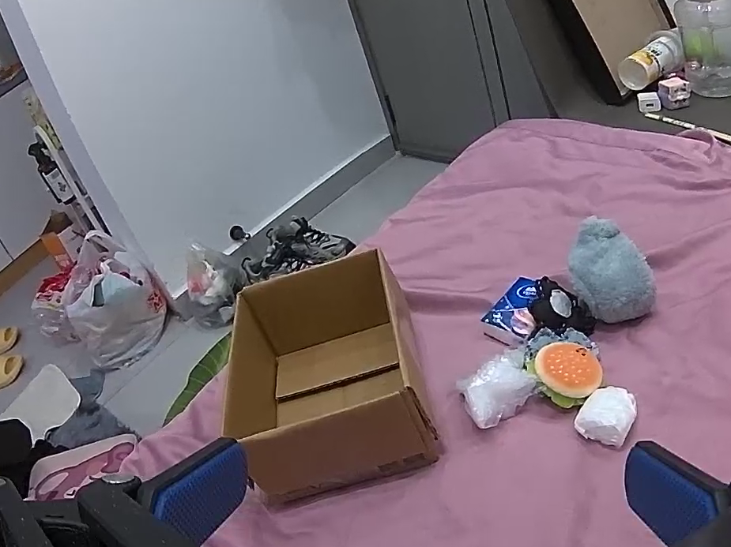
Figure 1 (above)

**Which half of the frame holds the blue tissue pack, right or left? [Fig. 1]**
right

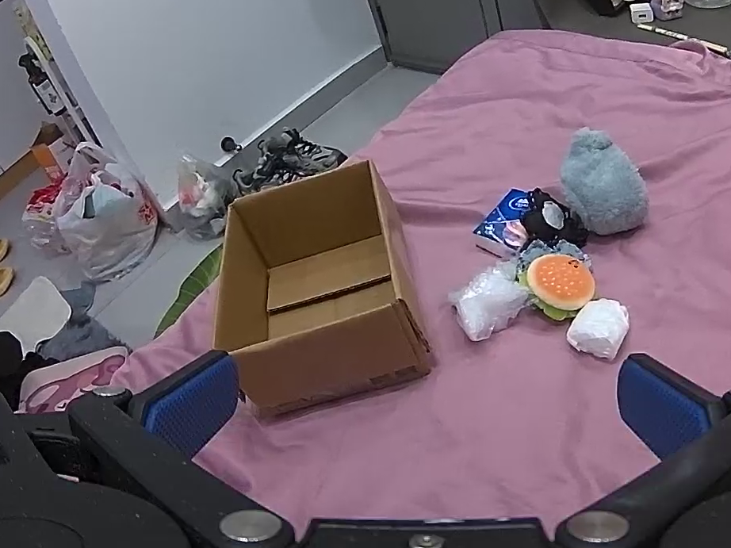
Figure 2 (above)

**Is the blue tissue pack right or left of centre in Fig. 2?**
right

